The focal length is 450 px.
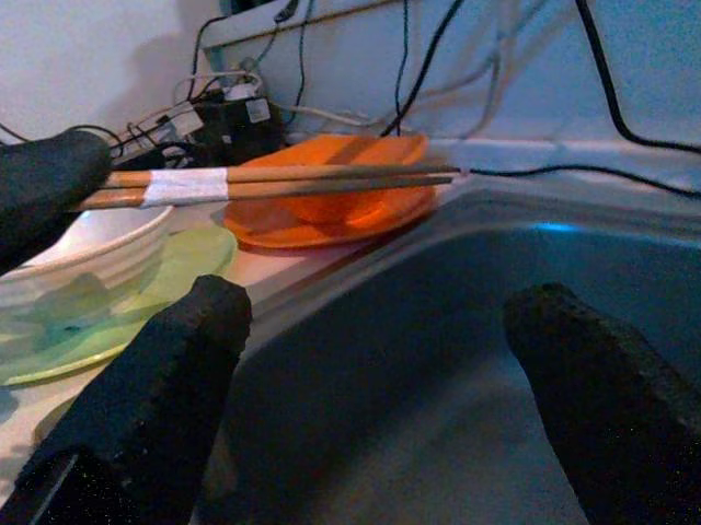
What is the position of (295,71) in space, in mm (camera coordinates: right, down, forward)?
(-88, -293, 684)

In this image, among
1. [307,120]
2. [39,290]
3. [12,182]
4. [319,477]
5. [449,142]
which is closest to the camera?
[12,182]

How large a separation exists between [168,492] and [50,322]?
29.3 centimetres

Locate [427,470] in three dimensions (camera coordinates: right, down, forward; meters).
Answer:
(0.062, 0.173, 0.357)

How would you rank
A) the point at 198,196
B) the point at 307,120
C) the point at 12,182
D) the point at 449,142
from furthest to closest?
the point at 307,120 > the point at 449,142 > the point at 198,196 > the point at 12,182

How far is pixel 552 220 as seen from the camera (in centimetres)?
36.7

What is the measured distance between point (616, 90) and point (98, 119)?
78.9 cm

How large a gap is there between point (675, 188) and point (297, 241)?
321mm

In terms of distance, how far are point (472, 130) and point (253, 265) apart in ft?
0.950

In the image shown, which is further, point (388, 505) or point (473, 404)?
point (473, 404)

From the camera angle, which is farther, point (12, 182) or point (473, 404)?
point (473, 404)

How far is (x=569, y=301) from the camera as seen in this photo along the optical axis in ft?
0.290

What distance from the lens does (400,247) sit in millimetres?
369

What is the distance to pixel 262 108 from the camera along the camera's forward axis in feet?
2.369

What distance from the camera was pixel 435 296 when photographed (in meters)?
0.375

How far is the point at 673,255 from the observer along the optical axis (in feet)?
1.027

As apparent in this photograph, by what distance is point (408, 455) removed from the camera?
0.363 metres

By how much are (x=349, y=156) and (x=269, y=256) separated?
0.548 ft

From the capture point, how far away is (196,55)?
843 mm

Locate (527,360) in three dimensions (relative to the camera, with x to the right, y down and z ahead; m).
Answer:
(0.038, 0.022, 0.095)

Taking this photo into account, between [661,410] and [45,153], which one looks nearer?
[661,410]

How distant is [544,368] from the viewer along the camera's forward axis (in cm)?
8.9

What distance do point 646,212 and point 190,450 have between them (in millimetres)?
385
